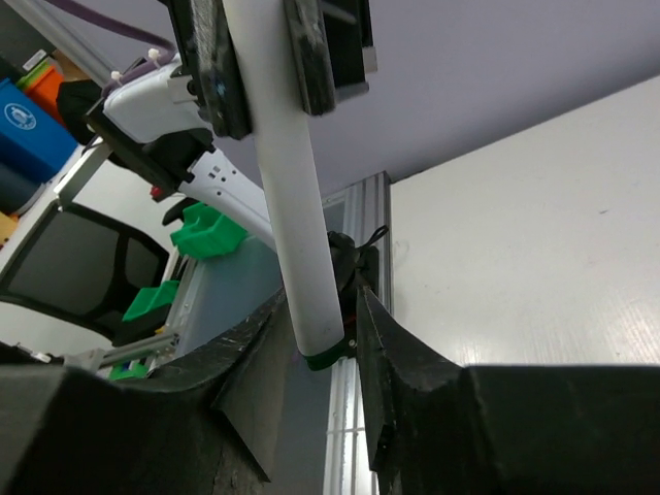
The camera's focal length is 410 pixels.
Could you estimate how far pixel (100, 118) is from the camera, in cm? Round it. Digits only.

42

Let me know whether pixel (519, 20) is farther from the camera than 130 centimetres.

no

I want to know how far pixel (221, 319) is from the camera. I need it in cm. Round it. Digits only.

86

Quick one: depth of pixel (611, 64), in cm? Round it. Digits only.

65

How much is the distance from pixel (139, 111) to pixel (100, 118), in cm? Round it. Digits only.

7

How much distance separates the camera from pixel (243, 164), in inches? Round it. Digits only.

34

